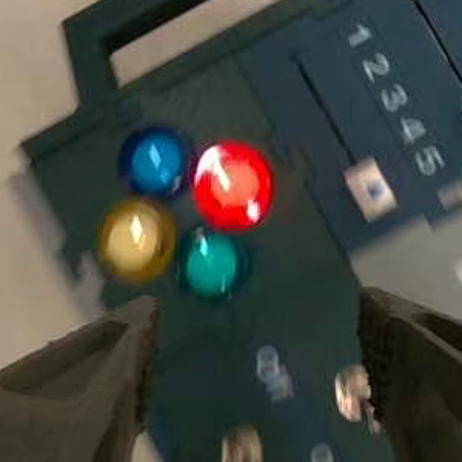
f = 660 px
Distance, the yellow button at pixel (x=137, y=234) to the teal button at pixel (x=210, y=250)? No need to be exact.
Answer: Approx. 30 millimeters
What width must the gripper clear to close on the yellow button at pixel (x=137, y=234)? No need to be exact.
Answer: Approx. 30 millimeters
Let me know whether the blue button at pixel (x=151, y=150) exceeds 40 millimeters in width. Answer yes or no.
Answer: No
